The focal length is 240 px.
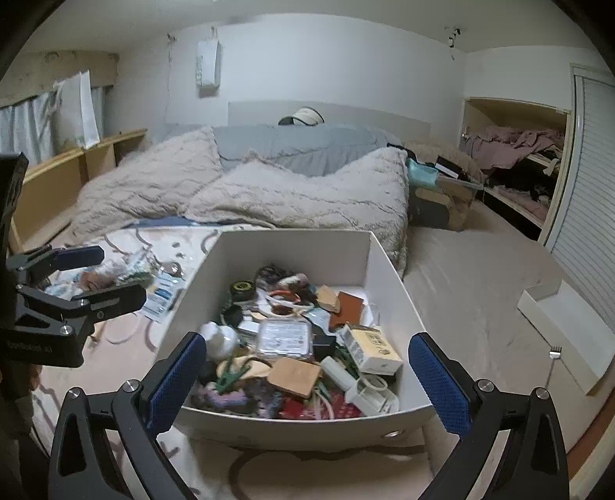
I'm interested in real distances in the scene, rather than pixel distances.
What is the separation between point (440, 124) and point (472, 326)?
4.222 ft

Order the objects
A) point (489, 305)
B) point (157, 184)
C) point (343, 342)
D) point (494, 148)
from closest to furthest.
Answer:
point (343, 342)
point (489, 305)
point (157, 184)
point (494, 148)

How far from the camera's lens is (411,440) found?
192 mm

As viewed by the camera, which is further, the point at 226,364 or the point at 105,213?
the point at 105,213

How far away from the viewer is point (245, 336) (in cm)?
32.5

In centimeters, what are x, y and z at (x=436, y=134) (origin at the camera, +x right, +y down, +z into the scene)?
(76.7, -70.8, 118.1)

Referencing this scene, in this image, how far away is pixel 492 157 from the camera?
88.3 centimetres

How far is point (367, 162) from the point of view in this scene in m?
0.664

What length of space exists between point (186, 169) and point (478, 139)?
145.4cm

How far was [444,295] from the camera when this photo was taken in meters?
0.453

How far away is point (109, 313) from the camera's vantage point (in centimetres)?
9.7

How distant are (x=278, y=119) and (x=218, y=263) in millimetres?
1066

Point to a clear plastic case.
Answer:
(282, 337)

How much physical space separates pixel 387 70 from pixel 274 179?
96.8cm

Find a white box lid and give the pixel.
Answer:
[567, 309]

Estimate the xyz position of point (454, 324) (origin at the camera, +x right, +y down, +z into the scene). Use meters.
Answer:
(0.277, 0.137, 0.378)

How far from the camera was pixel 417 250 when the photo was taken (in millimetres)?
610

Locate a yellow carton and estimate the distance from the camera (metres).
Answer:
(372, 345), 0.250 metres

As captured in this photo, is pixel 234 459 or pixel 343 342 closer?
pixel 234 459

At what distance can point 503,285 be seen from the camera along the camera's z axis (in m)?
0.473
